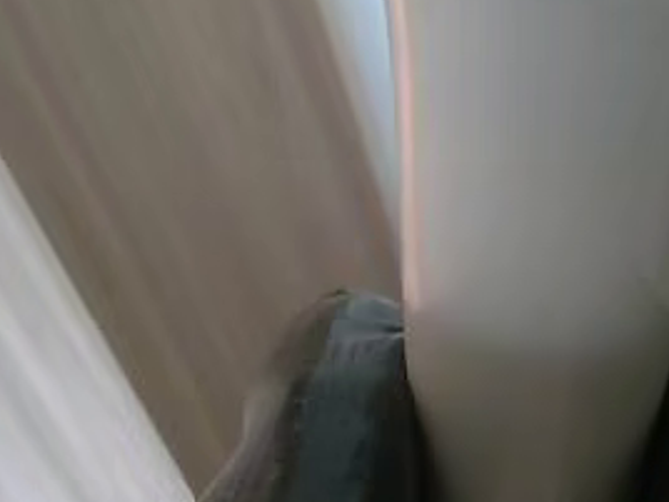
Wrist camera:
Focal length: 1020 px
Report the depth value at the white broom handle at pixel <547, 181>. 6.3 cm
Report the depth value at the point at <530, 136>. 6.2 cm
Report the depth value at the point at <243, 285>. 98.1 cm
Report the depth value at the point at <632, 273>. 6.6 cm
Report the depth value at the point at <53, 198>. 79.5 cm
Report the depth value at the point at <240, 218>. 97.7 cm
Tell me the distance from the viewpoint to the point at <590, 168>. 6.2 cm
